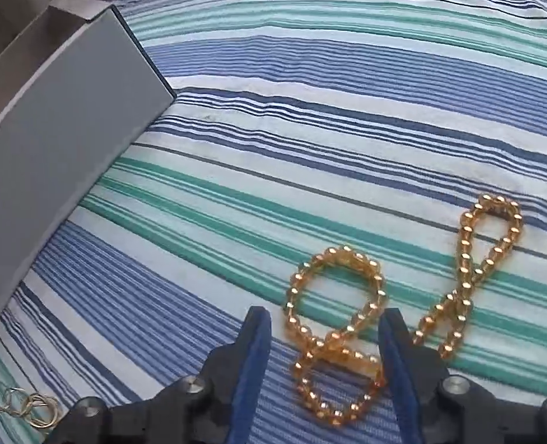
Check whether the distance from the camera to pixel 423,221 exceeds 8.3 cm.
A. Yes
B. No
A
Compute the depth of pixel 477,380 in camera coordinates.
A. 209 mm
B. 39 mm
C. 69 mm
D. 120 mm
D
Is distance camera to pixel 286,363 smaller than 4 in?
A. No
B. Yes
A
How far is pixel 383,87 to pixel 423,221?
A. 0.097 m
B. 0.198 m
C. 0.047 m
A
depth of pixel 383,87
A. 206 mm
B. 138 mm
A
